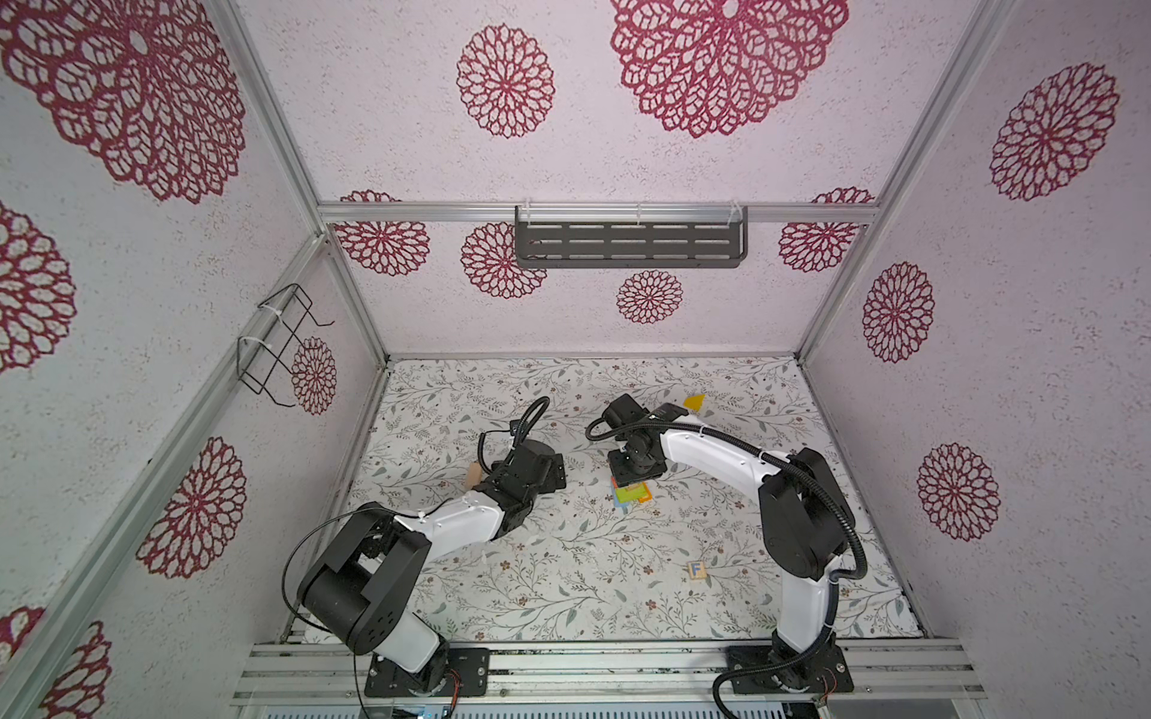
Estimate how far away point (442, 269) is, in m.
1.075
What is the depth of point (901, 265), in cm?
92.4
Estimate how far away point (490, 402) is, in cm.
114.1
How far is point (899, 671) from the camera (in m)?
0.771
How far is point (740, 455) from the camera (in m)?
0.567
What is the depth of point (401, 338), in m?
1.237
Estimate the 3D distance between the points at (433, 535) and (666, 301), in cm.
87.0
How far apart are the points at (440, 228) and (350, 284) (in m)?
0.272
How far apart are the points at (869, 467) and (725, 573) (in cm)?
46.1
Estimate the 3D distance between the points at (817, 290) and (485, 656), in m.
1.118
